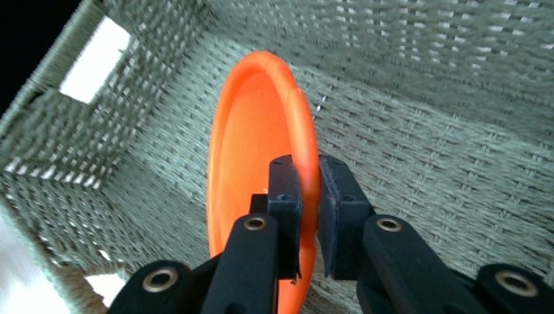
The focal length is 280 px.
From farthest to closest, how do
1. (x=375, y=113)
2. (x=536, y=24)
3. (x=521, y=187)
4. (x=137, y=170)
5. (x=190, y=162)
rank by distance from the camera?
(x=137, y=170), (x=190, y=162), (x=375, y=113), (x=521, y=187), (x=536, y=24)

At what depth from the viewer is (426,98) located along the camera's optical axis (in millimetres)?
222

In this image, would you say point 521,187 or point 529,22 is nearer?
point 529,22

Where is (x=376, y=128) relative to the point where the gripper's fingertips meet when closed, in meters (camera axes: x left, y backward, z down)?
(-0.073, -0.118, -0.032)

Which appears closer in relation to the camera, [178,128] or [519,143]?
[519,143]

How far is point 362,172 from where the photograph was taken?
0.741ft

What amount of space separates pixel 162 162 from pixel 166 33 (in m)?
0.138

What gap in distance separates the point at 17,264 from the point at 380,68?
484 millimetres

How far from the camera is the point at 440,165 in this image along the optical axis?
0.206 m

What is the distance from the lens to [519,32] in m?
0.157

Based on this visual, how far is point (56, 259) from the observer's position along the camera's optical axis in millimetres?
176

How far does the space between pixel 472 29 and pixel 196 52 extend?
0.269 metres

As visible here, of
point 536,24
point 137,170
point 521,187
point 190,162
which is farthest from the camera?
point 137,170

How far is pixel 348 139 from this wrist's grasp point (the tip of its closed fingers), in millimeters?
137

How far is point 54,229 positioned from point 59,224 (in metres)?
0.010

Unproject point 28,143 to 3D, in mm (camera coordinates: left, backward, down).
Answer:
(218, -248, -13)

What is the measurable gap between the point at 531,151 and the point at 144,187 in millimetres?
336

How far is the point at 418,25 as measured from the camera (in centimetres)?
19.0

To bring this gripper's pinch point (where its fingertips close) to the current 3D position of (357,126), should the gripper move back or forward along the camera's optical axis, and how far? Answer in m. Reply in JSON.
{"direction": "forward", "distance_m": 0.125}

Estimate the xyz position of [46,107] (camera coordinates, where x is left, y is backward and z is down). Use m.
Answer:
(0.201, -0.246, -0.044)

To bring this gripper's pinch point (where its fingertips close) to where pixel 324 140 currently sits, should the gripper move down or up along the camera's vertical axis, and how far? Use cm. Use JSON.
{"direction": "up", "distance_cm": 2.3}

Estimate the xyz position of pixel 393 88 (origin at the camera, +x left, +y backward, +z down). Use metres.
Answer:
(-0.097, -0.233, -0.058)

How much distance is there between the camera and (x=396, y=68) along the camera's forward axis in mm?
236

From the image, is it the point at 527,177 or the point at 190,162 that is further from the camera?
the point at 190,162

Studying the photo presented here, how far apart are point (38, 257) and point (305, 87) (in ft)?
0.765

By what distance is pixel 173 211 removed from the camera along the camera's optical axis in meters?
0.284

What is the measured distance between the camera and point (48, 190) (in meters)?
0.257
